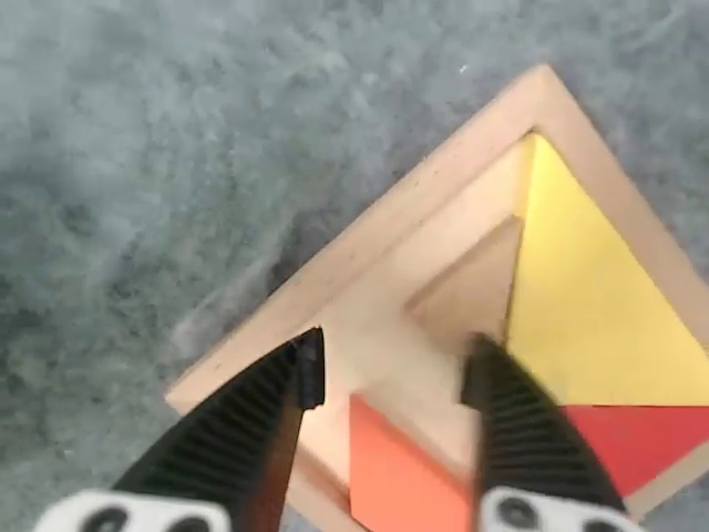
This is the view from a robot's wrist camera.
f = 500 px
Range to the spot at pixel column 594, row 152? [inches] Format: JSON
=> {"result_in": 4.6}
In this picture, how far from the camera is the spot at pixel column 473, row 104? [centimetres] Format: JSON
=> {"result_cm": 12.0}
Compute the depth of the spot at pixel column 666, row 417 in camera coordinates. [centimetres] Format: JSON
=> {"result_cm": 13.6}
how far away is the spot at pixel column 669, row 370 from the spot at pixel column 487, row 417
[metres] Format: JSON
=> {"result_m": 0.068}
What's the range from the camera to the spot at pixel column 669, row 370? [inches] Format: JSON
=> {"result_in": 5.2}
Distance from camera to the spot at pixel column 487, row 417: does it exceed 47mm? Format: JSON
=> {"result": true}
